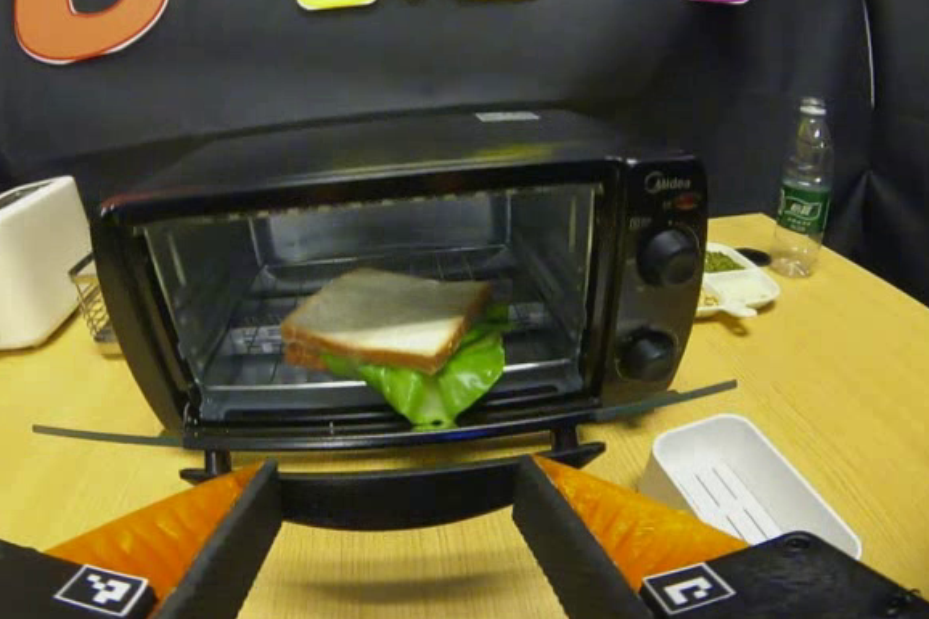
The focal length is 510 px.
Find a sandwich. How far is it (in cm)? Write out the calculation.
Position in the image: (391, 330)
Edges: (281, 334), (503, 360)
Apparent span = √((503 − 281)² + (360 − 334)²) = 224 px
Actual span ≈ 13.1 cm
Depth = focal length × actual span ÷ apparent span = 510 × 13.1 ÷ 224 = 29.8 cm
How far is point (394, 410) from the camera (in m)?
0.275
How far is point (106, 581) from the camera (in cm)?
6.3
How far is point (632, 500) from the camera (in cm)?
10.4
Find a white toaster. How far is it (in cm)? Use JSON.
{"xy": [5, 250], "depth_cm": 37.1}
